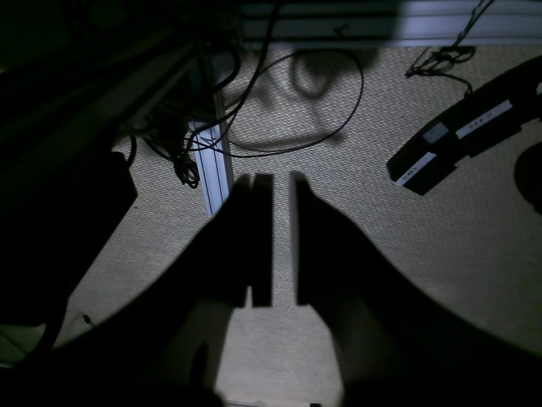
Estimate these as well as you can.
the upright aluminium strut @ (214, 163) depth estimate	645 millimeters.
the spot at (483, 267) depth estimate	768 millimeters.
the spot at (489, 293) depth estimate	820 millimeters.
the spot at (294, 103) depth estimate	579 millimeters.
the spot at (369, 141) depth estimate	607 millimeters.
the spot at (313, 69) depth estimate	538 millimeters.
